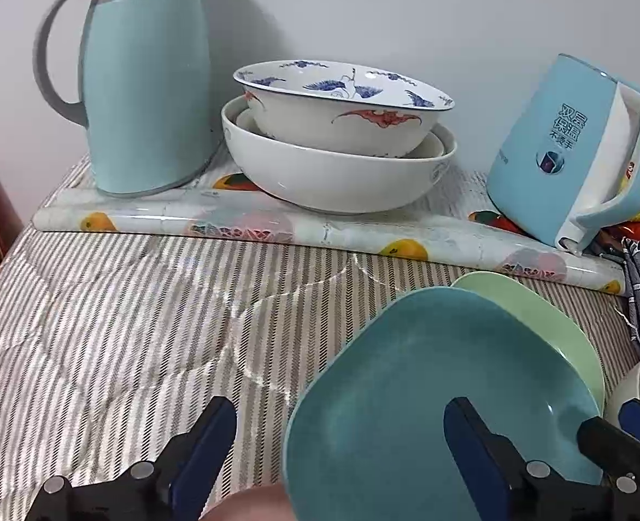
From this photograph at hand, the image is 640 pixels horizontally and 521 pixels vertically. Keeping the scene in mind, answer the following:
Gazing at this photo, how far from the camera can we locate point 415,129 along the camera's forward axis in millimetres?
215

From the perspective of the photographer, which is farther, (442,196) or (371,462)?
(442,196)

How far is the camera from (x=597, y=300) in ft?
0.86

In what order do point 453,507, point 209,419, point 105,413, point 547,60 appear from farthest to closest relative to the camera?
point 547,60 → point 105,413 → point 453,507 → point 209,419

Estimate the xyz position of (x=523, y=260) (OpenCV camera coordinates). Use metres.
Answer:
(0.170, -0.005, 0.246)

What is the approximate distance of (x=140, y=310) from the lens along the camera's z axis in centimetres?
20.0

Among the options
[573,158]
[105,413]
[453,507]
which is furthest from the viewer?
[573,158]

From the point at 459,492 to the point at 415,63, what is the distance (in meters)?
0.39

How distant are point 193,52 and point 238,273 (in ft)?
0.63

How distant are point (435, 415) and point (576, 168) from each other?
0.26 metres

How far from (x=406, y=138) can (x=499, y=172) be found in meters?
0.16

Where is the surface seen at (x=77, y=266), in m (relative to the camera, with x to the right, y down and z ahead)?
(-0.193, -0.004, 0.217)

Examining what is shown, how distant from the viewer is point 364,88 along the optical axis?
318 mm

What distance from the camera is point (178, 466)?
0.07 m

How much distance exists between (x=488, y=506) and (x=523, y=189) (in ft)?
1.01

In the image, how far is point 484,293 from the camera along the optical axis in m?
0.22

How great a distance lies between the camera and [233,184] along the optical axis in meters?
0.30

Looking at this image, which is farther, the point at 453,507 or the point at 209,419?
the point at 453,507

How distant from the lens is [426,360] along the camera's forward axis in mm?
150

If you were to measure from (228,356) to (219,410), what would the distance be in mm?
97

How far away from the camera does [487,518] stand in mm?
58

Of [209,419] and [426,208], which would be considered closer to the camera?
[209,419]

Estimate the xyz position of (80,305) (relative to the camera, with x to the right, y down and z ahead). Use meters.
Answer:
(-0.173, 0.024, 0.195)
